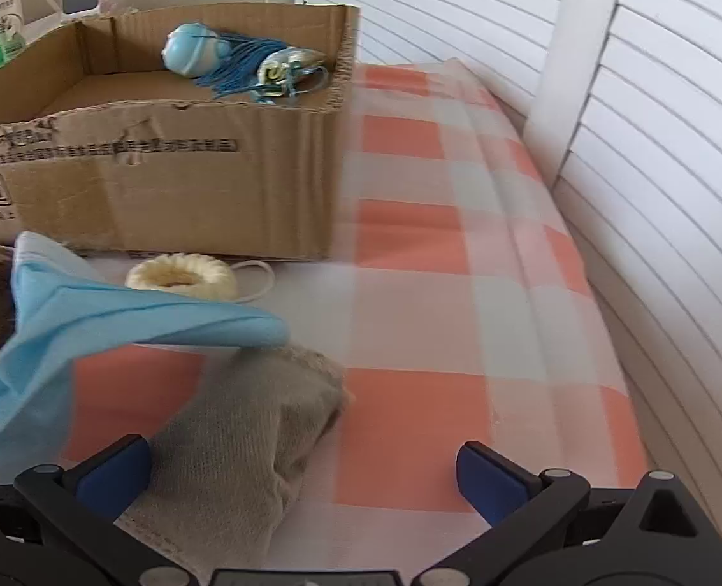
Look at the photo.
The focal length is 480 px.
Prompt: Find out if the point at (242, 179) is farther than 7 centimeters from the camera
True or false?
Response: true

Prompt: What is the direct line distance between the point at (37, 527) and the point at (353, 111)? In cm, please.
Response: 33.1

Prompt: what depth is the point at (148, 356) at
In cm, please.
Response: 17.3

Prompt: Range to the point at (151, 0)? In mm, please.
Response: 757

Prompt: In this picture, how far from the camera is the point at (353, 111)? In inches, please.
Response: 13.4

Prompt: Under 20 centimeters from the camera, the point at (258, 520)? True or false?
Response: true

